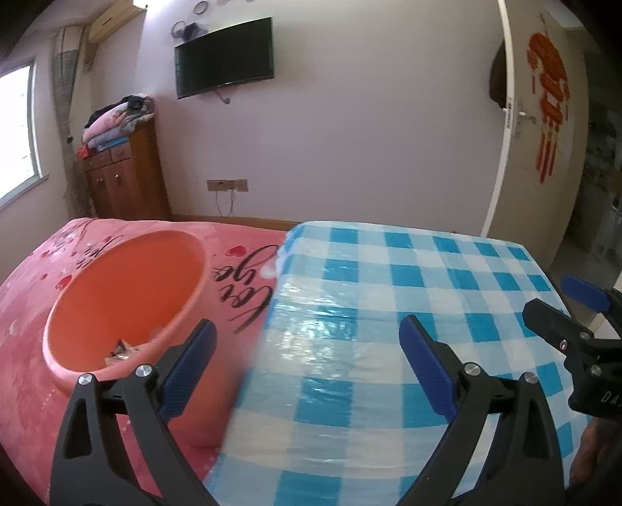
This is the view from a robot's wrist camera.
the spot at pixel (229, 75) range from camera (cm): 108.0
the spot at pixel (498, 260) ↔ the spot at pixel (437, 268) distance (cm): 18.4
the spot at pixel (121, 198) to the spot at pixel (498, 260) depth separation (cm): 110.4
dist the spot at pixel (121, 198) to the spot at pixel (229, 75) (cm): 132.1
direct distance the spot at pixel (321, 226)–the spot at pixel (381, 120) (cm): 103.3
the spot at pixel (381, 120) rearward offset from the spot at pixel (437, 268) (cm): 77.2
